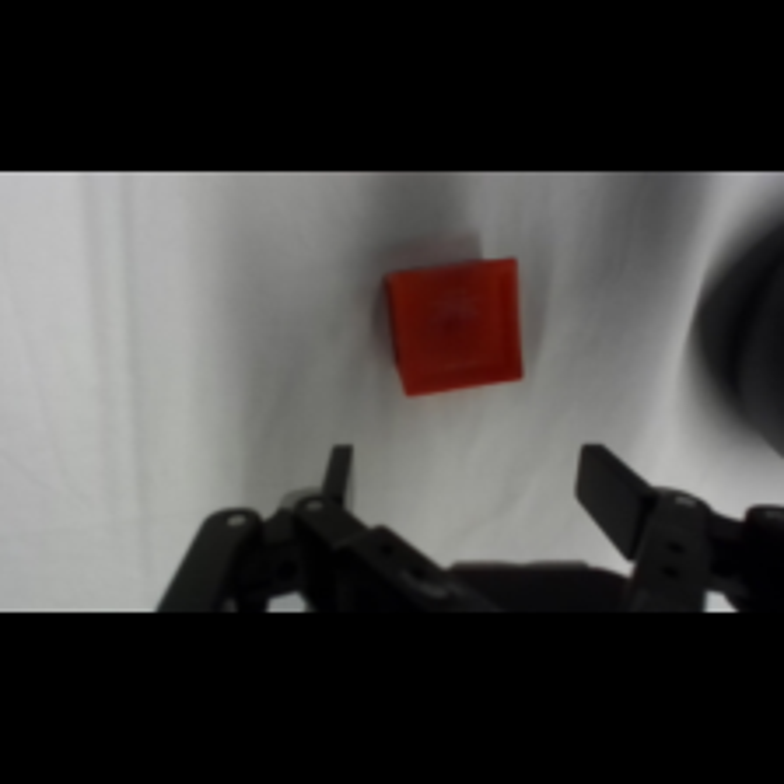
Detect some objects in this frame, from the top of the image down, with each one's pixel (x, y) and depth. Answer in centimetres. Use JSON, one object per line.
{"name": "black round object", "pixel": [743, 316], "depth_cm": 24.0}
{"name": "red plastic cube", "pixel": [453, 327], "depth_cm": 18.5}

